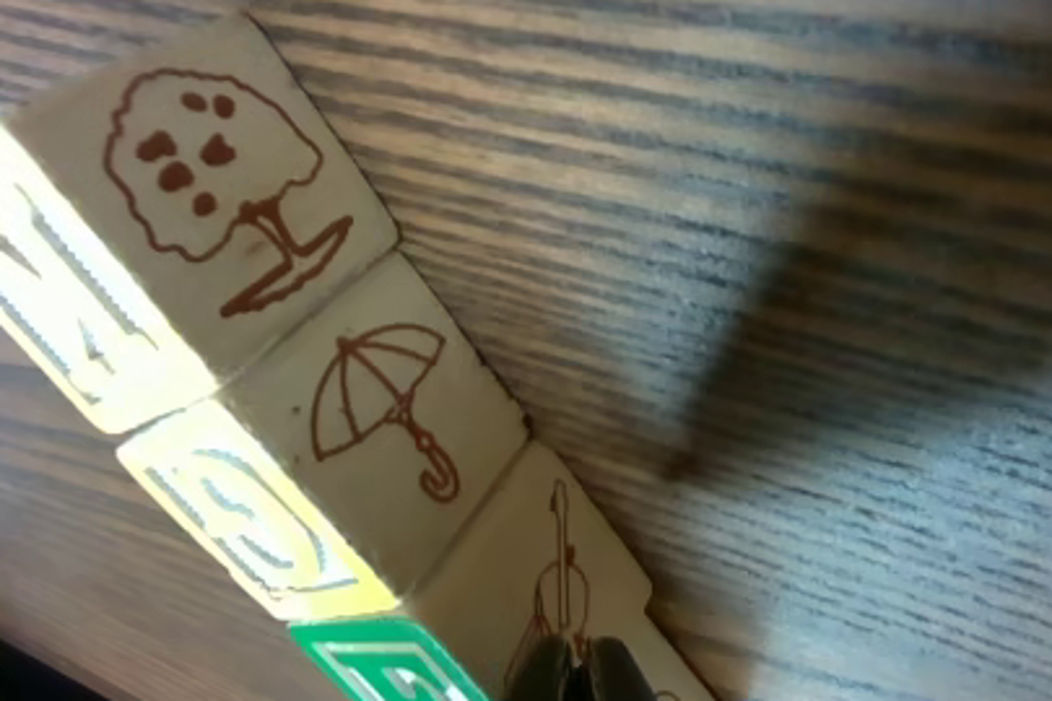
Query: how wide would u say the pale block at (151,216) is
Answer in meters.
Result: about 0.04 m
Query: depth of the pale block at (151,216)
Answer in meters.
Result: about 0.08 m
